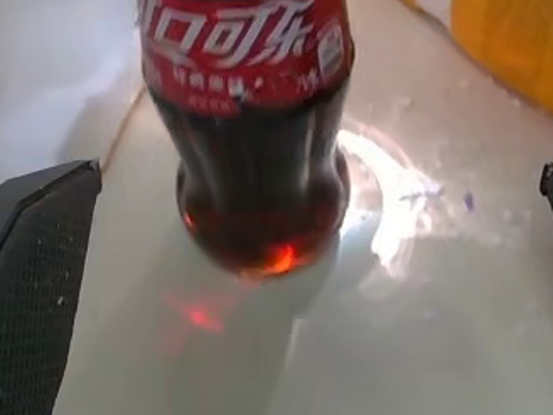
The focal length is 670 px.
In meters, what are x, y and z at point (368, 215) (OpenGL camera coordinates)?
(0.031, -0.002, -0.234)

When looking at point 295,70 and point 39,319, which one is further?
point 295,70

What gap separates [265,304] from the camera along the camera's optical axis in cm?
21.7

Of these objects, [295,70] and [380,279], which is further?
[380,279]

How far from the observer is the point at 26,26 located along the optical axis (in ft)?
0.695

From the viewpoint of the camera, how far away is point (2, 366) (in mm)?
69

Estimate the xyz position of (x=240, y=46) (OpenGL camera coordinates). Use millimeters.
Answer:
(-8, 36, -145)

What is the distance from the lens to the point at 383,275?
22.1cm

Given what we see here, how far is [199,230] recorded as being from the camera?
0.218 meters

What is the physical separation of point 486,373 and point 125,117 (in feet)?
0.530

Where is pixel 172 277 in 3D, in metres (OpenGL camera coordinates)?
(-0.034, -0.023, -0.224)

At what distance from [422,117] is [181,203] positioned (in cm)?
10.2

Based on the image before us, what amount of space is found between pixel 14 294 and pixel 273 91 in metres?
0.095

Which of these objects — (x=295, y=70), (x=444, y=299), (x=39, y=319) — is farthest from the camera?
(x=444, y=299)

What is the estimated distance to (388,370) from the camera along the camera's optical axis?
0.203m

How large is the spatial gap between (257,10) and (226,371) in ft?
0.369

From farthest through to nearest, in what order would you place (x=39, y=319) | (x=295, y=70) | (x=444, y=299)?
(x=444, y=299), (x=295, y=70), (x=39, y=319)

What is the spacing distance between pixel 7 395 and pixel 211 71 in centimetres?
9.6

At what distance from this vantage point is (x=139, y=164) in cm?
25.2

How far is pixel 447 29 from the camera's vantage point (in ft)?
0.937

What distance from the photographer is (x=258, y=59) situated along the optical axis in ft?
0.483

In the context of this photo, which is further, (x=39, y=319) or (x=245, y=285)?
(x=245, y=285)
